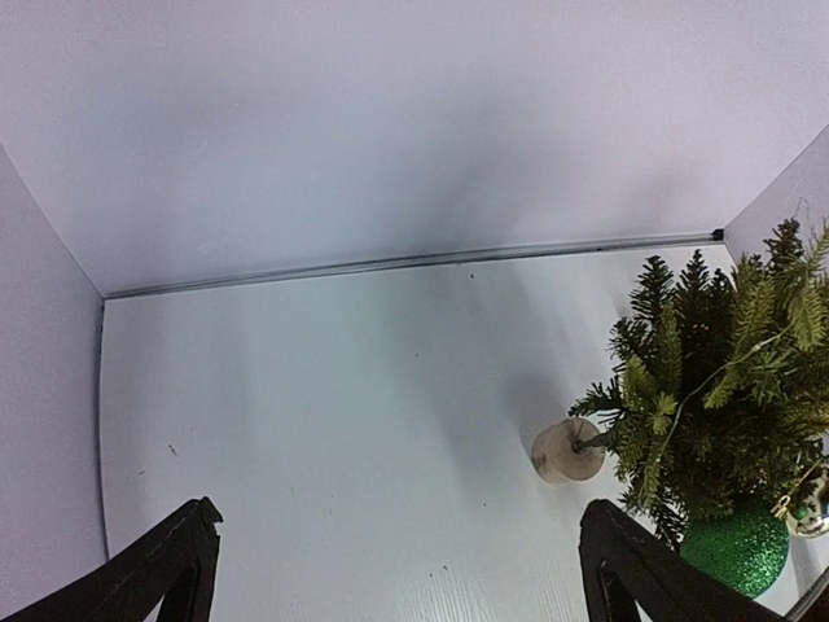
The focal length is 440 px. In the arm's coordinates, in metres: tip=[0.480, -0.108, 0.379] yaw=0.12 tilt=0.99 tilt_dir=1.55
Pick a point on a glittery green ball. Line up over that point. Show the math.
Glittery green ball: pixel (741, 550)
Going straight down, the gripper lands at: (327, 535)
Error right in the image ≈ 0.218 m
Error up in the image ≈ -0.036 m
Image right, in the arm's axes = (cos(yaw), sin(yaw)) = (cos(0.12), sin(0.12)) = (0.993, 0.120)
Image up, in the arm's axes = (-sin(yaw), cos(yaw)) = (-0.120, 0.993)
Move = error right × image right + error up × image up = 0.218 × (0.993, 0.120) + (-0.036) × (-0.120, 0.993) = (0.221, -0.010) m
New position = tip + move = (0.480, -0.108) + (0.221, -0.010) = (0.701, -0.118) m
Distance to move = √(0.221² + (-0.010)²) = 0.221 m
Lined up already (within 0.02 m)? 0.221 ≥ 0.02, so no
